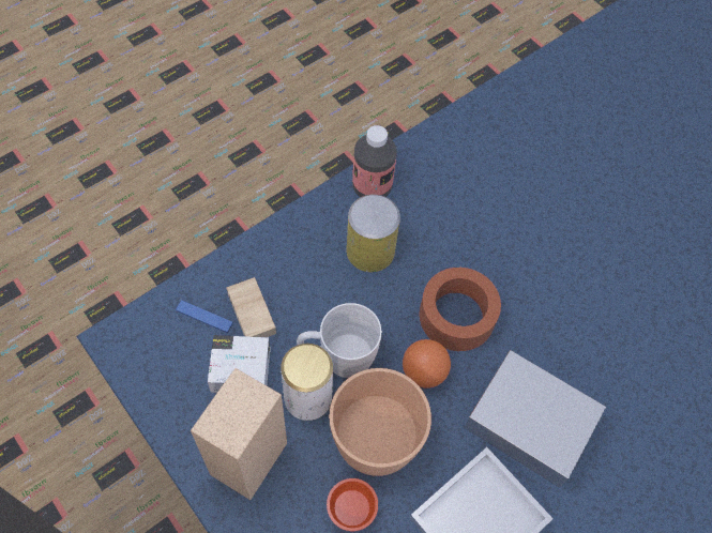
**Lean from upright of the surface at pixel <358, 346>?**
90°

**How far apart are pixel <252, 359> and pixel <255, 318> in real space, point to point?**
7.2 centimetres

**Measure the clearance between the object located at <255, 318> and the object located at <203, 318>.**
0.8 centimetres

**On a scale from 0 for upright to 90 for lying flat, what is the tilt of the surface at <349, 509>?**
90°

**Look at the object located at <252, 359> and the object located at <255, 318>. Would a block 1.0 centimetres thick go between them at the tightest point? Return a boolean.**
False

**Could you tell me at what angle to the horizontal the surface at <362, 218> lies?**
0°

